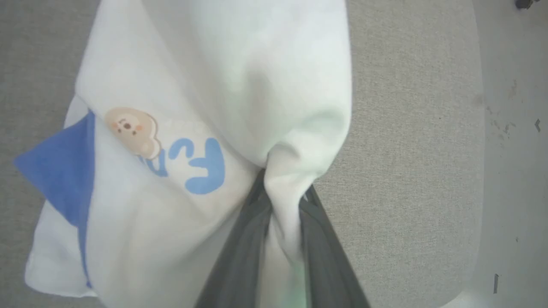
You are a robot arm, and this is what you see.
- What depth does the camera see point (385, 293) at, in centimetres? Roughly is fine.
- 19 centimetres
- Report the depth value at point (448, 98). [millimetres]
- 224 millimetres
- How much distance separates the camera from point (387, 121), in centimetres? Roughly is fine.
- 20 centimetres
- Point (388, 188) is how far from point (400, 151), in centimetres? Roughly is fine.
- 4 centimetres
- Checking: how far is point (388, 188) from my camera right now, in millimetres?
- 196 millimetres
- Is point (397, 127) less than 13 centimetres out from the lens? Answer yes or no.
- No
